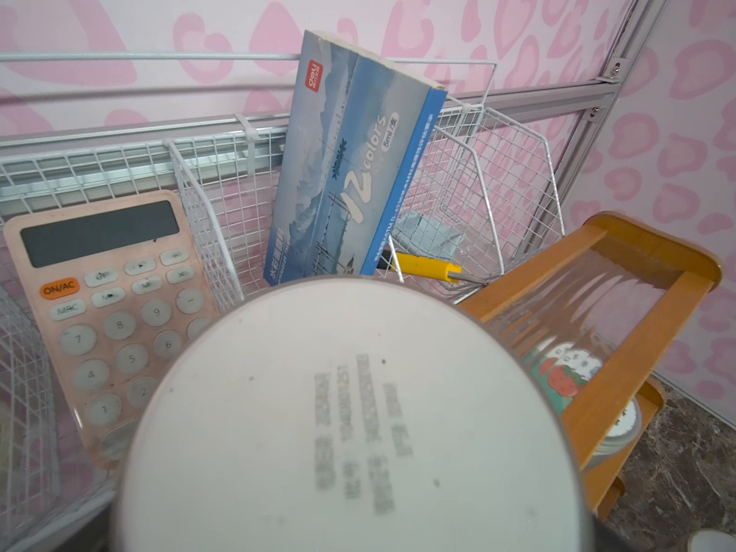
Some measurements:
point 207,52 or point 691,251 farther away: point 691,251
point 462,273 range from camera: 10.6 inches
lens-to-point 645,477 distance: 17.9 inches
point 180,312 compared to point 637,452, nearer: point 180,312
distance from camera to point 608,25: 19.8 inches
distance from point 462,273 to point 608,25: 20.3 inches
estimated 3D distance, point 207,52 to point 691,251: 16.7 inches
